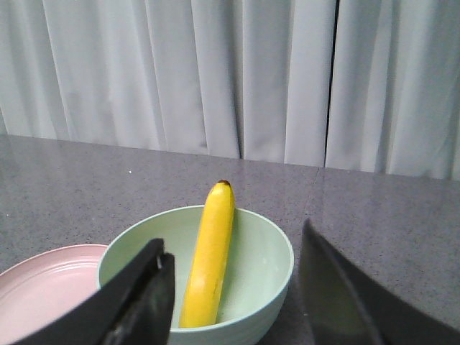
Please give the three-axis offset from the jaws to the plate seen at (44,287). Reply in plain English. The arm brings its fingertips to the plate seen at (44,287) by translating the gripper 0.245 metres to the left, 0.243 metres down and 0.281 metres forward.
How far are you from the bowl seen at (261,255)? Measure from the fingertips. Reply in plain English. Measured from the fingertips, the bowl seen at (261,255) is 0.321 metres away.
For the fingers to point straight at the banana seen at (202,297), how much horizontal and vertical travel is needed? Reply in plain English. The gripper is lined up with the banana seen at (202,297) once it moves 0.031 metres to the left and 0.187 metres down.
Need depth of the banana seen at (202,297) from the camera. Reply in plain English. The range from the camera to the banana seen at (202,297) is 0.367 metres.
